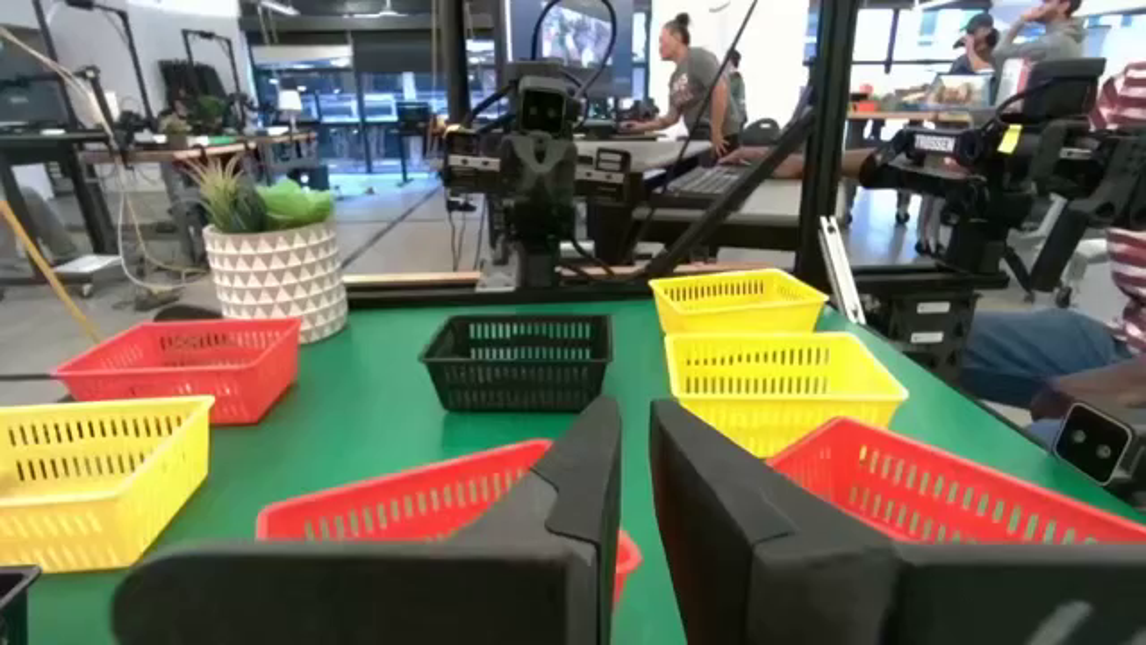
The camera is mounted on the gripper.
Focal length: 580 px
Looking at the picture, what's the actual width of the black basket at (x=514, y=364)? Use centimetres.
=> 14.4
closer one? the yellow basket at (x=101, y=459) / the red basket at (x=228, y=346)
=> yellow basket
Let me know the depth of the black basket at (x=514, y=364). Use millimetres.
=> 463
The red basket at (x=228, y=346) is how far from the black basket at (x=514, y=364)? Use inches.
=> 11.1
